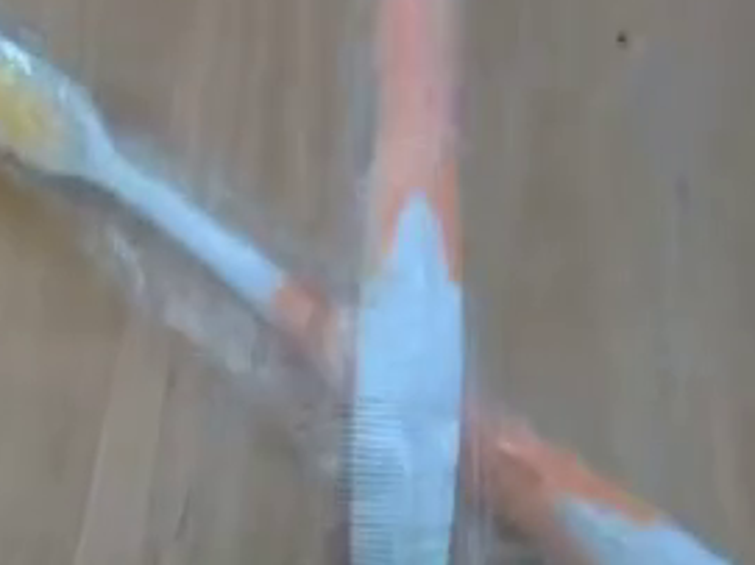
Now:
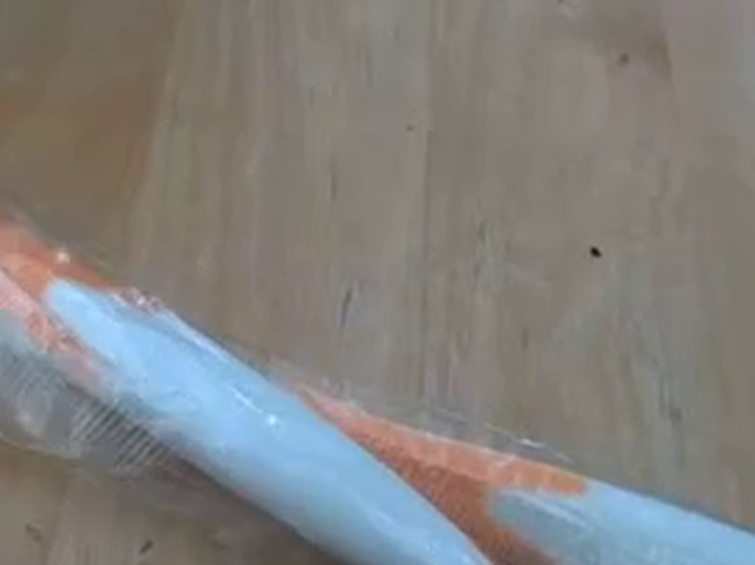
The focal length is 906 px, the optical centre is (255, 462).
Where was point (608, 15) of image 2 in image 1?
out of view
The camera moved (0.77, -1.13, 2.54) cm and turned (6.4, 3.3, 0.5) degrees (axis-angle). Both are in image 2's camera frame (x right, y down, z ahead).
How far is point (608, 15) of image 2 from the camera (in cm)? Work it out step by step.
In image 1: out of view, so can't triangulate
Depth by eye ~ 16.6 cm
